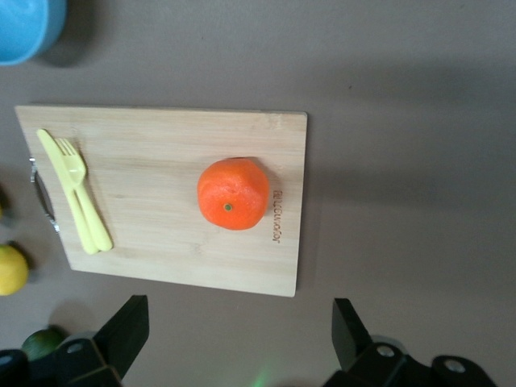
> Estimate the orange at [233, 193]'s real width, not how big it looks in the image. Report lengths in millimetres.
72 mm.
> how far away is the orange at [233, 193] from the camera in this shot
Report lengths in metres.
0.296 m.
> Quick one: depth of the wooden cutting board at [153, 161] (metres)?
0.358 m.
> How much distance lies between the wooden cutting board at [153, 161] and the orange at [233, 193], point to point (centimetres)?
12.1 cm.
